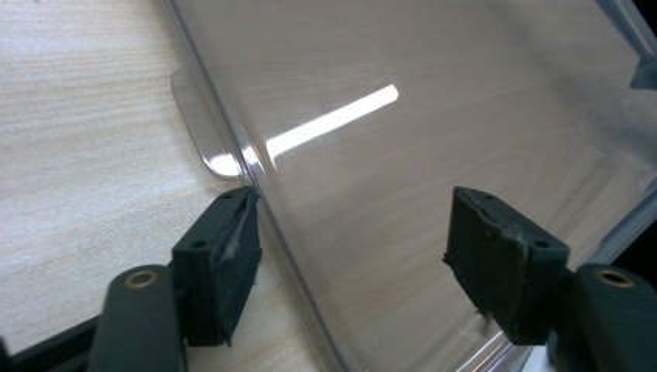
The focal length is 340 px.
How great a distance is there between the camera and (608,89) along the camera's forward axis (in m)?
0.353

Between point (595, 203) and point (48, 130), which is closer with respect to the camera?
point (48, 130)

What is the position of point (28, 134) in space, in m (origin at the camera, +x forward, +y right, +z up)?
(0.092, -0.083, 0.014)

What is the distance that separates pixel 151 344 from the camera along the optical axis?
46mm

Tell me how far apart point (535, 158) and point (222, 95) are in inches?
8.08

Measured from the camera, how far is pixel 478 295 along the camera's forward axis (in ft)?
0.267

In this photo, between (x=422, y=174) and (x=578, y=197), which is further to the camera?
(x=578, y=197)

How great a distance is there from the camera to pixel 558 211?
210 mm

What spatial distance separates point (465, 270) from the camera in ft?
0.284

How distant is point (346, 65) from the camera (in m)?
0.169

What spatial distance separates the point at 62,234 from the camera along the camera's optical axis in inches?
3.40

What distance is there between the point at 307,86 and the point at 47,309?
117mm

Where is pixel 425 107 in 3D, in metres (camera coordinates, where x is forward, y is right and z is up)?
(0.187, 0.055, 0.043)

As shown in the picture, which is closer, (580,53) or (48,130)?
(48,130)

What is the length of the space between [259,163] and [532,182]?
177 millimetres

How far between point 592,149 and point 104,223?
336 millimetres

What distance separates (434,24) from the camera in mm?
238

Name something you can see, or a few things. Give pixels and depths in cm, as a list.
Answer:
- lid (403,155): 16.0 cm
